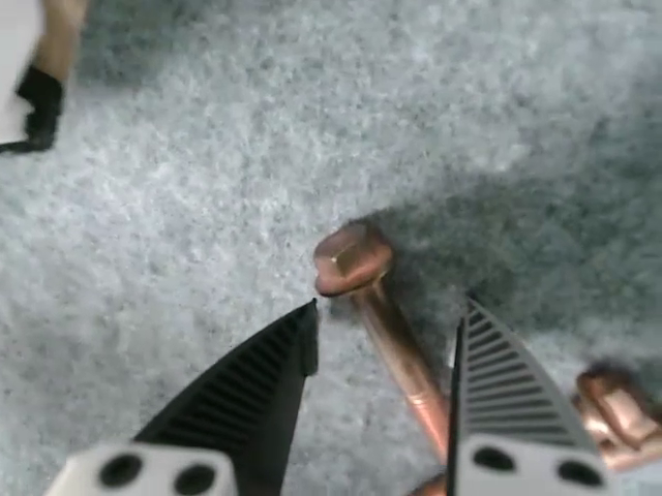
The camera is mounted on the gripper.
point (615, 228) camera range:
4.1 inches
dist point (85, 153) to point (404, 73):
3.2 inches
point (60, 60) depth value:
4.2 inches
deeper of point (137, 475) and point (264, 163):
Point (264, 163)
